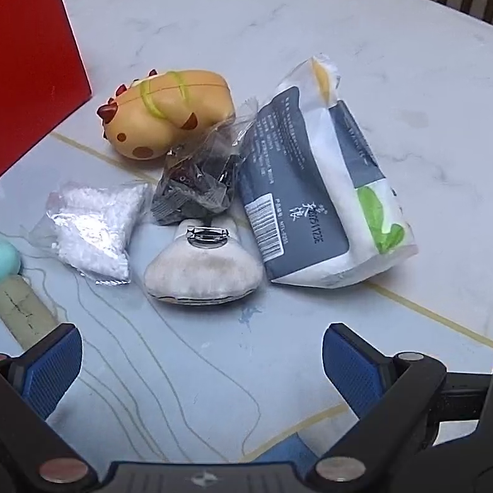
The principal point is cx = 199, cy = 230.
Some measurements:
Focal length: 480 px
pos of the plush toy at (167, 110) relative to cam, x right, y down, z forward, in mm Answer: [-19, -60, 248]
